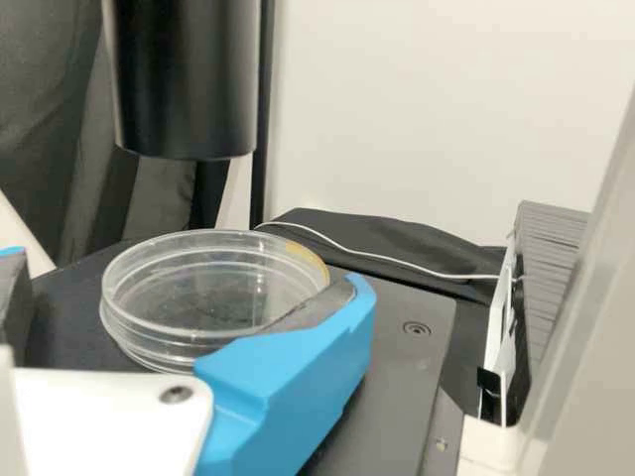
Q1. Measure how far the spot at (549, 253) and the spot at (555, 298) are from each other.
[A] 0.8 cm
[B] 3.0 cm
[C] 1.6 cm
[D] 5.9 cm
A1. D

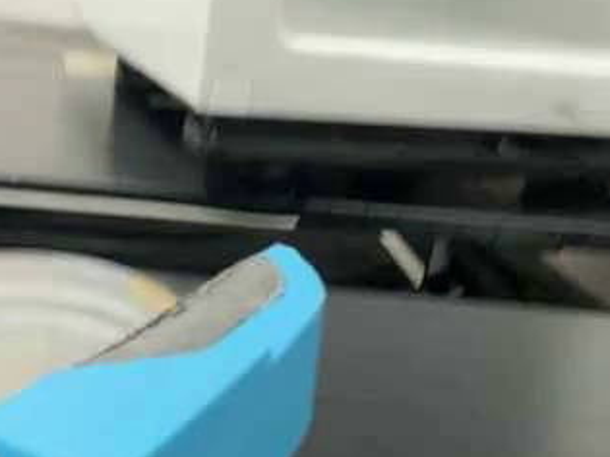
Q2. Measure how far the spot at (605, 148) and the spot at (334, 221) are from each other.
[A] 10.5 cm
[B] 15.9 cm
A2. B

